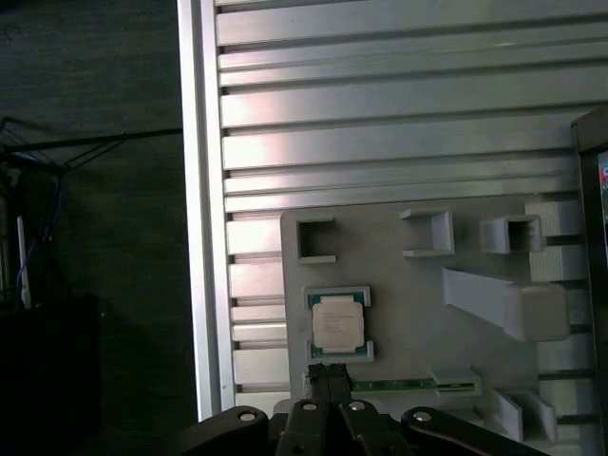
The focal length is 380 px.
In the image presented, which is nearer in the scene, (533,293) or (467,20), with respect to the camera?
(533,293)

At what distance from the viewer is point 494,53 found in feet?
1.120

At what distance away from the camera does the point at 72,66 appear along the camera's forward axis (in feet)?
4.157

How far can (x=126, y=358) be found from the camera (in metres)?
1.200

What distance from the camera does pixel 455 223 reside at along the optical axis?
334mm

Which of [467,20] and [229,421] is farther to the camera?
[467,20]

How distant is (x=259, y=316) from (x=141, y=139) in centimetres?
108.4

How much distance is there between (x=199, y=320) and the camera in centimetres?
35.1

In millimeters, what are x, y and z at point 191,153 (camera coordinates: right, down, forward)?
(-104, -74, 355)

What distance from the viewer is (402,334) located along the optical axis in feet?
1.093

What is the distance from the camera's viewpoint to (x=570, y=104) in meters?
0.336

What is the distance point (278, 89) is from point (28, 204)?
1.198 metres

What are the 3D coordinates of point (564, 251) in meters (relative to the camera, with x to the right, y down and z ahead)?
(0.234, 0.017, 0.333)

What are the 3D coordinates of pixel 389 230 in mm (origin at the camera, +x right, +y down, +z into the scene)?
(78, -1, 337)

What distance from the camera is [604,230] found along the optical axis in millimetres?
313

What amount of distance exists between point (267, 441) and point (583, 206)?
0.336 metres

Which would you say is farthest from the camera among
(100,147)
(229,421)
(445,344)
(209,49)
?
(100,147)

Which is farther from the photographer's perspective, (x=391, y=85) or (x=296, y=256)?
(x=391, y=85)

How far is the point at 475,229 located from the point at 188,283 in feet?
3.345

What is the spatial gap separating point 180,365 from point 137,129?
2.556 ft

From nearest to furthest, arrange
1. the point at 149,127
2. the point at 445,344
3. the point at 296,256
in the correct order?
1. the point at 296,256
2. the point at 445,344
3. the point at 149,127

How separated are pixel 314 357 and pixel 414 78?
0.268m

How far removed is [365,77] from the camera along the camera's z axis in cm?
34.9
